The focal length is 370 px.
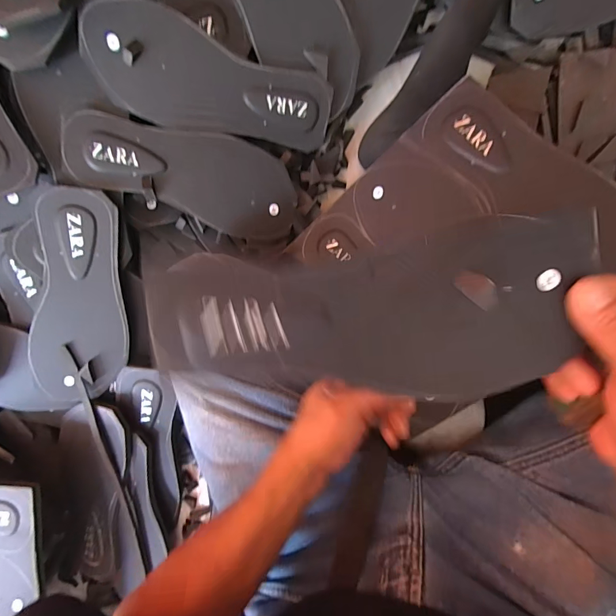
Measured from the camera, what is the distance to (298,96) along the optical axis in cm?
40.5

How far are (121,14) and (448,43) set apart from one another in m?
0.321

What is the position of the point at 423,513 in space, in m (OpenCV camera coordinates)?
(0.108, 0.192, 0.345)

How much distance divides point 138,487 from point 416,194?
0.487 m

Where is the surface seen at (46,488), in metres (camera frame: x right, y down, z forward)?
(-0.344, 0.238, 0.488)

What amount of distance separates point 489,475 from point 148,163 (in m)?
0.463

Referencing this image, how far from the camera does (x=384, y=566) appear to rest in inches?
12.53

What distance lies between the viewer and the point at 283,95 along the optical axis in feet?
1.319

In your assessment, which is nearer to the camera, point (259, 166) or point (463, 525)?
point (463, 525)

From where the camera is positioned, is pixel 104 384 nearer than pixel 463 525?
No

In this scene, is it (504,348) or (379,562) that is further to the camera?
(379,562)

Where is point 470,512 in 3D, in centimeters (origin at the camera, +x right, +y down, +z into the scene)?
(15.1, 19.0, 34.5)

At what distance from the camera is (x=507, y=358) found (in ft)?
0.707

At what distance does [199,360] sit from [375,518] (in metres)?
0.256

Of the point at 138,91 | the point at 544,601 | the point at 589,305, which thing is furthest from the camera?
the point at 138,91

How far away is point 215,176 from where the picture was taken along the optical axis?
1.361ft

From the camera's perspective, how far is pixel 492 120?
355 millimetres

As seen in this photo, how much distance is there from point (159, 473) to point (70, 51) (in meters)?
0.481

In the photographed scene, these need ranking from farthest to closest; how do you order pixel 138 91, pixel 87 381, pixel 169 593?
pixel 87 381, pixel 138 91, pixel 169 593

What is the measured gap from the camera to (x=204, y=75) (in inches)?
15.01

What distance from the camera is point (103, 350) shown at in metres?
0.449

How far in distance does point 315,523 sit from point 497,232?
309 mm

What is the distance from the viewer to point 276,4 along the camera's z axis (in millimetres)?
581
